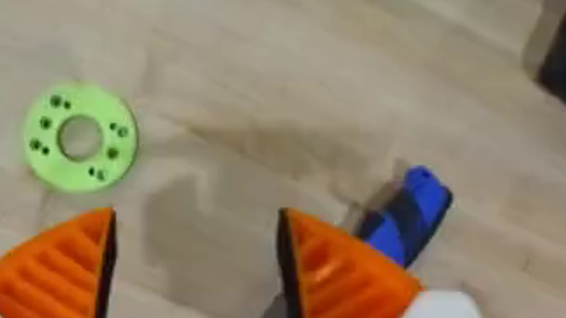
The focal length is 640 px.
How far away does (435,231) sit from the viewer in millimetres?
545

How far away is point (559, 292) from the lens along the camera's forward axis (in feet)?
1.979

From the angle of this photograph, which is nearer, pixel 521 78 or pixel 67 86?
pixel 67 86

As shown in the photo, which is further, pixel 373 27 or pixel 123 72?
pixel 373 27

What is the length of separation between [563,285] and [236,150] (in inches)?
12.35

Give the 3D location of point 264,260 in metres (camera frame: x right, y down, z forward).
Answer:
(-0.016, 0.087, 0.545)

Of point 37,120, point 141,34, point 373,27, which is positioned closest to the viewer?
point 37,120

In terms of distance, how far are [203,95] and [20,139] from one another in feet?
0.508

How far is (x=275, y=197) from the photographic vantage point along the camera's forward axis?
548 millimetres

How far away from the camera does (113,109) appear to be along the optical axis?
1.636 feet

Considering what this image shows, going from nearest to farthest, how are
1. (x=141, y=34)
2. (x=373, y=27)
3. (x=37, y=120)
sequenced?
(x=37, y=120)
(x=141, y=34)
(x=373, y=27)

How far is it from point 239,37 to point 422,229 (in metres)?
0.216

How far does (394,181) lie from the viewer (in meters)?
0.571

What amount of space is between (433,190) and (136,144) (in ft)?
0.796

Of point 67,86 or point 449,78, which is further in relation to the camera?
point 449,78

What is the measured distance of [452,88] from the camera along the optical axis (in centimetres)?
58.5

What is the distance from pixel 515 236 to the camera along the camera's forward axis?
59.5cm

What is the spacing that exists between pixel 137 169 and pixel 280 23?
17.1 centimetres

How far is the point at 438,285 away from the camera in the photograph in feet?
1.900

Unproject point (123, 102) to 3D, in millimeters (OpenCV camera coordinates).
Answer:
(-131, -47, 521)

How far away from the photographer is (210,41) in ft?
1.767

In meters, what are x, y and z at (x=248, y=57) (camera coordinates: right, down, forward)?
(-0.030, -0.085, 0.546)

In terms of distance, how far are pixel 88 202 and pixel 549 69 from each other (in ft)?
1.316
